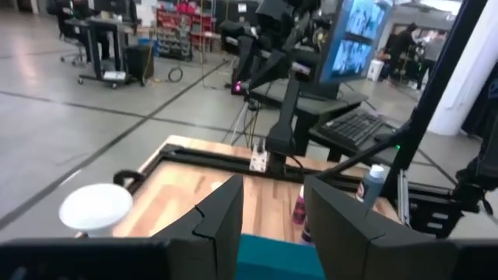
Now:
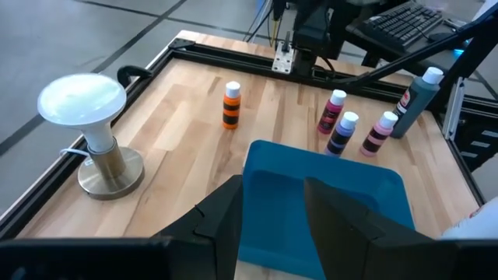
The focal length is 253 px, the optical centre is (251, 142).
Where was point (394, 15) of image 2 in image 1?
[345, 120]
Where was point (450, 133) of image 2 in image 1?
[405, 217]
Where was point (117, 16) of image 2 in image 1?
[105, 117]
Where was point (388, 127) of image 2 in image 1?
hidden
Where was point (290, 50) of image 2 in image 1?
[264, 152]
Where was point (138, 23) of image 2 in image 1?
[123, 123]
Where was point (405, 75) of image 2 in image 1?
[361, 168]
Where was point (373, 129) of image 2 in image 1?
hidden
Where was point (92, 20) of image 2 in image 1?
[81, 121]
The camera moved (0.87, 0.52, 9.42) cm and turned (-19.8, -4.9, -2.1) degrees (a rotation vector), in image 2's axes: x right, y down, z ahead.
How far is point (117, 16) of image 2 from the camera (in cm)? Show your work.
In image 1: (105, 117)
Lens distortion: small
With the camera's turn undone = (105, 117) rotated by (19.8, 4.9, 2.1) degrees = (122, 20)
Parallax in x = 122 − 117 = 5 px, too small to triangulate
Depth ≈ 270.4 cm
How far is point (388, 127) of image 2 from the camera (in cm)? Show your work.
In image 1: hidden, so can't triangulate
Depth ≈ 47.3 cm
